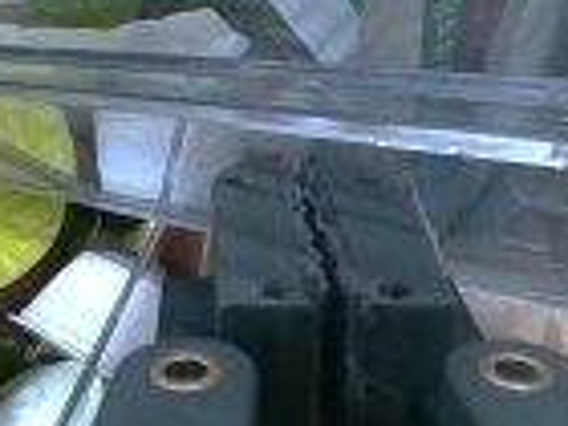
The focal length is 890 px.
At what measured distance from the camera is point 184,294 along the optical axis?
0.094 meters

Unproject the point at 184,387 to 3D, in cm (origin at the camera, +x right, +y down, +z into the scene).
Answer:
(-0.8, 1.4, 7.0)

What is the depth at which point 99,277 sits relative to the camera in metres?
0.236

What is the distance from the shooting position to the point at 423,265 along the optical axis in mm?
87

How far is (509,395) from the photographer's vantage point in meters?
0.071

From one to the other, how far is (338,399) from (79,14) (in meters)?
0.060

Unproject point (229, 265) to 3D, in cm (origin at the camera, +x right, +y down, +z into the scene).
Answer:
(-0.6, 0.5, 8.7)

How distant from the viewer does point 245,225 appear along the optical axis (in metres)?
0.096

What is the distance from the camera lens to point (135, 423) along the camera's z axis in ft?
0.215

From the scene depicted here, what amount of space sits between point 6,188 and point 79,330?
2.39 inches

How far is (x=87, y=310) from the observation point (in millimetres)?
230

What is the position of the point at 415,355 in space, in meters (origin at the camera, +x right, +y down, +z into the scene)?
(0.012, 0.013, 0.080)

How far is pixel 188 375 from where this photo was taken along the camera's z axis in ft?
0.243

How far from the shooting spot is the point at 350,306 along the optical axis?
0.268ft

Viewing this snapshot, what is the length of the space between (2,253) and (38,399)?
4.4cm
